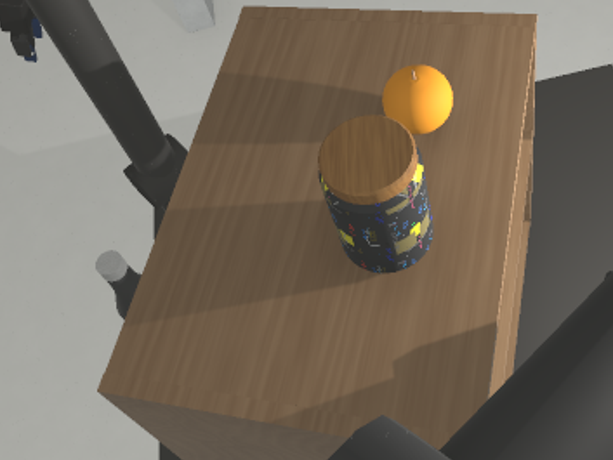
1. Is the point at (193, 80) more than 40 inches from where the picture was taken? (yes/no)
Yes.
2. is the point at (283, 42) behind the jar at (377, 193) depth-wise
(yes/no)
Yes.
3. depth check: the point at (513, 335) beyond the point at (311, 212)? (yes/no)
Yes.
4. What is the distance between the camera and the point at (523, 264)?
The distance from the camera to the point at (523, 264) is 40.5 inches.
